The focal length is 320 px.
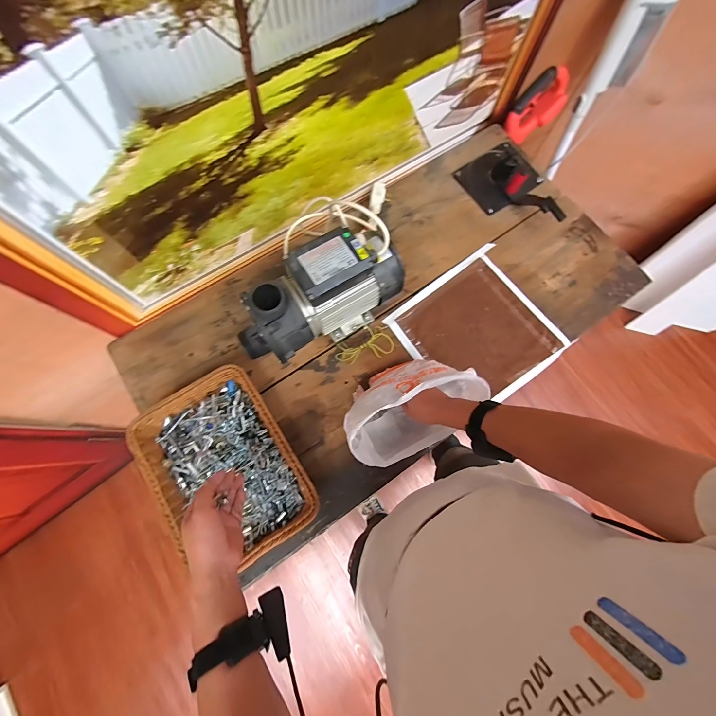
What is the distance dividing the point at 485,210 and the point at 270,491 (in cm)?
84.3

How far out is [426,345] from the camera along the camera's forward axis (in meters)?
0.730

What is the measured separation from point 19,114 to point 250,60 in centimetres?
27.9

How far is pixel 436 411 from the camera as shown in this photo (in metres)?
0.581

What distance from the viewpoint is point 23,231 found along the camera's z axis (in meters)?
0.445

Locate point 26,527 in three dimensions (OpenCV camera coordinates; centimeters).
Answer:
(-125.4, 63.9, 120.8)

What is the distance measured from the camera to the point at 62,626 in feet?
4.249

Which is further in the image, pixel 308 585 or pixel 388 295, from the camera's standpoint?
pixel 308 585

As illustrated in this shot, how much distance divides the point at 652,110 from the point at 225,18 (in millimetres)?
1214

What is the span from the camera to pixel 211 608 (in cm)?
36.5

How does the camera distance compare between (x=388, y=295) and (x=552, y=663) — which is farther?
(x=388, y=295)

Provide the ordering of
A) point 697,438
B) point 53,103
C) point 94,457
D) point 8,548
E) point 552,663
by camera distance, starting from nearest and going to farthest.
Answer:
point 552,663 → point 53,103 → point 94,457 → point 8,548 → point 697,438

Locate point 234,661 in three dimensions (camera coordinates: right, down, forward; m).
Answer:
(-0.134, 0.329, 0.346)

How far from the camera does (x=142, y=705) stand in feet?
3.893

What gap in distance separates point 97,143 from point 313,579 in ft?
4.851

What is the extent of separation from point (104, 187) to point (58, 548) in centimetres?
162.6

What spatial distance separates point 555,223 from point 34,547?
7.256ft

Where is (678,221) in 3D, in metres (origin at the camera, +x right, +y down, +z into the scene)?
(1.221, -0.521, 1.215)

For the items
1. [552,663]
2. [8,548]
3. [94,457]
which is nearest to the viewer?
[552,663]

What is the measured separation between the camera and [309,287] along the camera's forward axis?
505 mm

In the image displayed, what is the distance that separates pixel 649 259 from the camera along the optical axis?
1.388 meters

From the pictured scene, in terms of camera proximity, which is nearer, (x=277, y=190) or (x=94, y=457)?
(x=277, y=190)

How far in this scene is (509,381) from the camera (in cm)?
71.0
